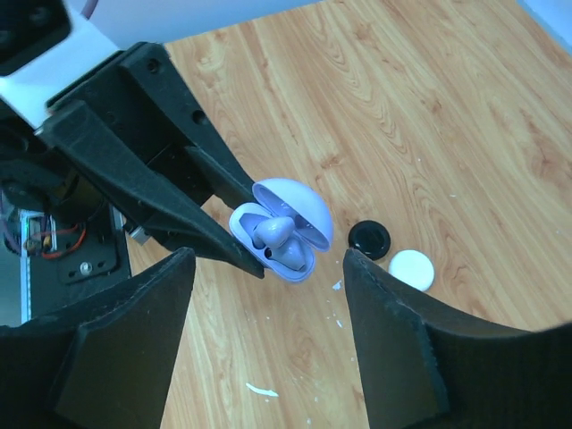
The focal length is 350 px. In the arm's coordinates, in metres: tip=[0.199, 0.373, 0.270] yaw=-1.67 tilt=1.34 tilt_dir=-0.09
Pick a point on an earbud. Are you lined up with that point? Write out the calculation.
Earbud: at (273, 232)
Where the gripper would land if lowered straight down: (270, 269)
Error right in the image ≈ 0.003 m
Error up in the image ≈ 0.012 m
Image right, in the arm's axes = (cos(yaw), sin(yaw)) = (cos(-1.67), sin(-1.67)) = (-0.099, -0.995)
Image up, in the arm's axes = (-sin(yaw), cos(yaw)) = (0.995, -0.099)
Move = error right · image right + error up · image up = 0.003 · (-0.099, -0.995) + 0.012 · (0.995, -0.099) = (0.012, -0.004) m
New position = tip + move = (0.199, 0.373) + (0.012, -0.004) = (0.211, 0.369) m
Length of the move = √(0.012² + (-0.004)²) = 0.013 m
Lined up (within 0.02 m)? 0.013 < 0.02, so yes
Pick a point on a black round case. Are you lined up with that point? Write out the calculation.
Black round case: at (368, 239)
Where the gripper would land if lowered straight down: (270, 269)
Error right in the image ≈ 0.098 m
Error up in the image ≈ 0.104 m
Image right, in the arm's axes = (cos(yaw), sin(yaw)) = (cos(-1.67), sin(-1.67)) = (-0.099, -0.995)
Image up, in the arm's axes = (-sin(yaw), cos(yaw)) = (0.995, -0.099)
Move = error right · image right + error up · image up = 0.098 · (-0.099, -0.995) + 0.104 · (0.995, -0.099) = (0.094, -0.108) m
New position = tip + move = (0.199, 0.373) + (0.094, -0.108) = (0.293, 0.265) m
Length of the move = √(0.094² + (-0.108)²) = 0.143 m
Lined up (within 0.02 m)? 0.143 ≥ 0.02, so no
